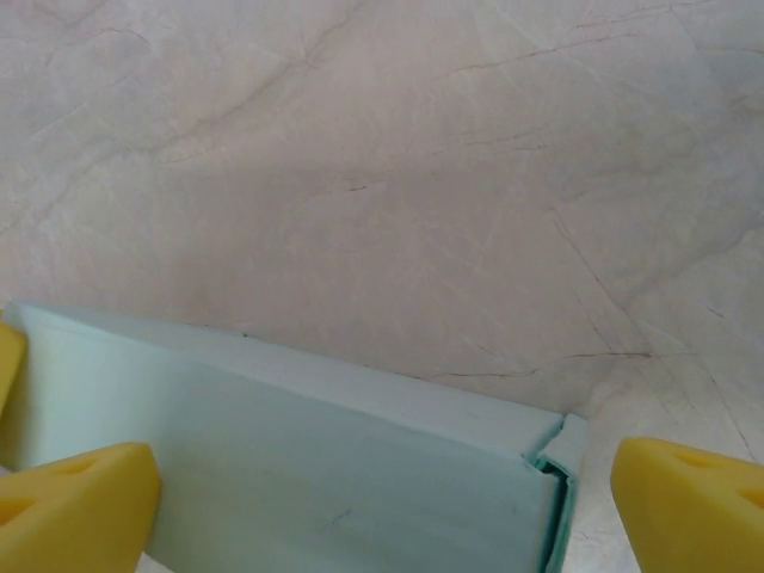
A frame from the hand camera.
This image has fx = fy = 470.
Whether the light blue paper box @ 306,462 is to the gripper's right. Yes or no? no
